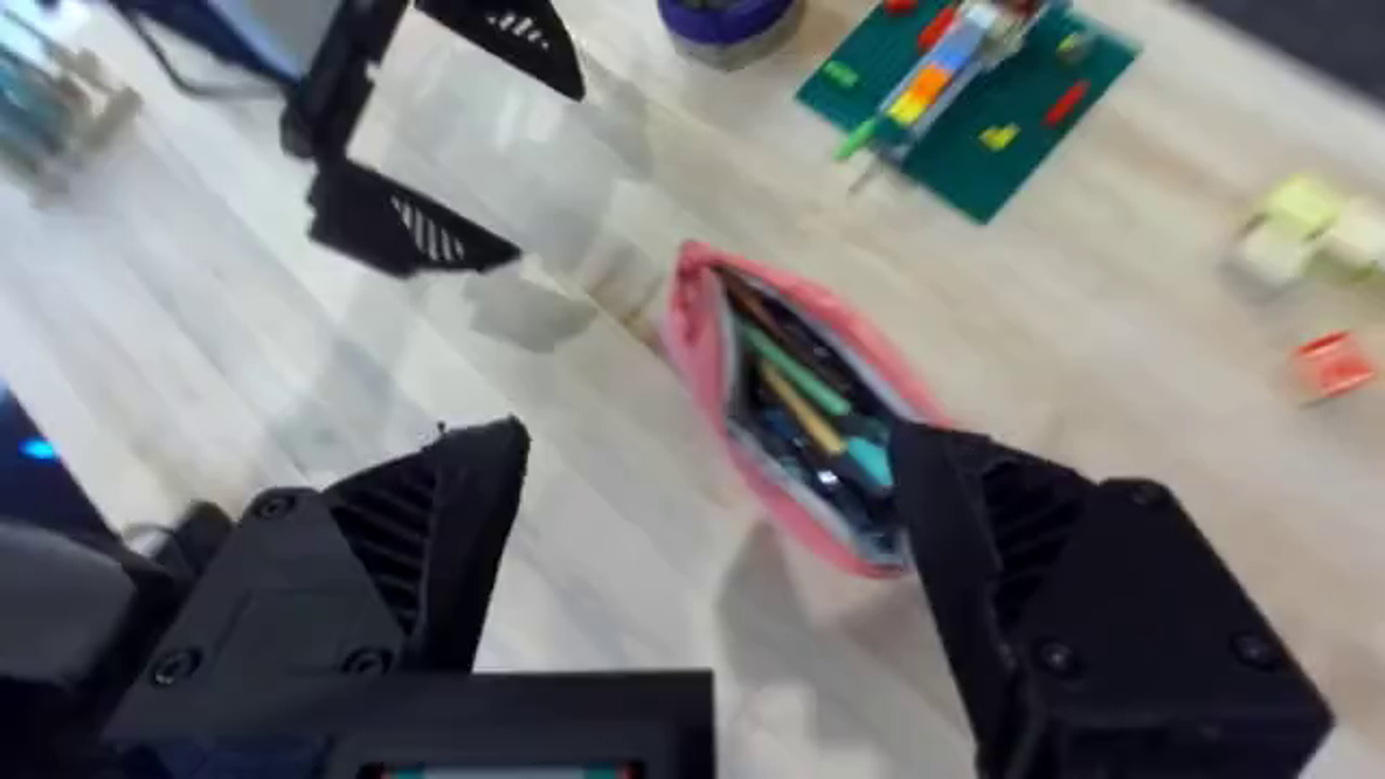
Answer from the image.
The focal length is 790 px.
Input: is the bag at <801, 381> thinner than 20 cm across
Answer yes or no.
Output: Yes
